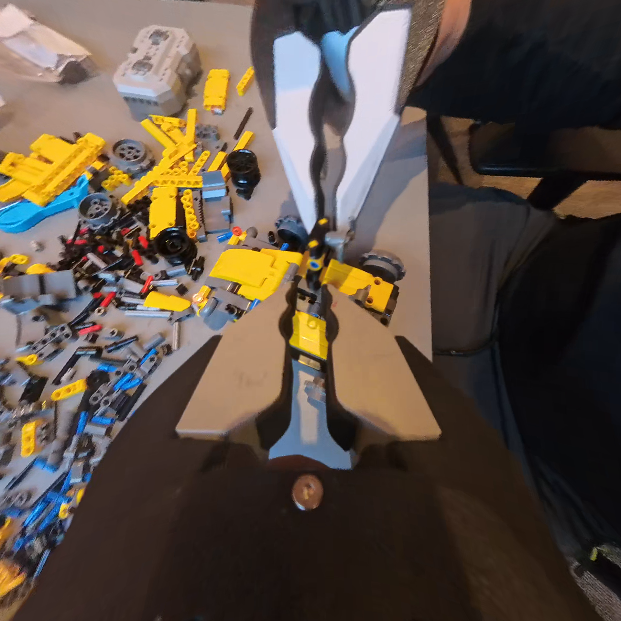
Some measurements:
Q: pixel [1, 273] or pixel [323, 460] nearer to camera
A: Pixel [323, 460]
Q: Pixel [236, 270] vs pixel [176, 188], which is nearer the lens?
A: Pixel [236, 270]
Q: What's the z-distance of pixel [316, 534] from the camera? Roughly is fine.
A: 4 cm
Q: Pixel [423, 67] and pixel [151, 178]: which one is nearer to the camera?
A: Pixel [423, 67]
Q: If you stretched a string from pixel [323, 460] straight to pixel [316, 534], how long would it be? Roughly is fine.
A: 17 cm
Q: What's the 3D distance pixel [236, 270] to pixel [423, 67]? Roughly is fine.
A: 15 cm
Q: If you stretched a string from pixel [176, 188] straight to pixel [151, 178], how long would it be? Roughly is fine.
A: 3 cm
